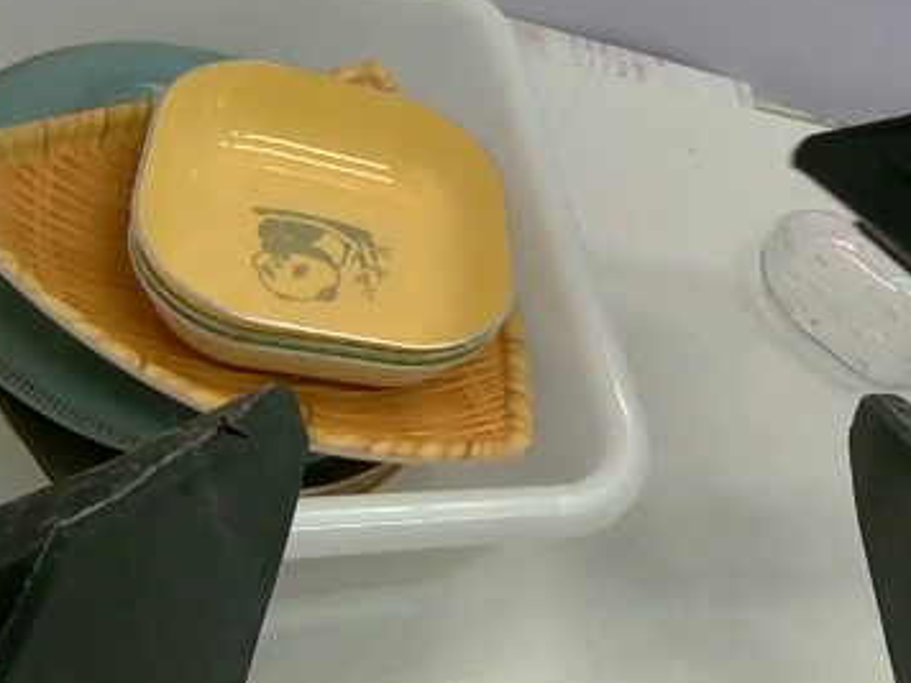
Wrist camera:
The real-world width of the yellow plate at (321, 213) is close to 143 mm.
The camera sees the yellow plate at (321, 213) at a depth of 412 mm.
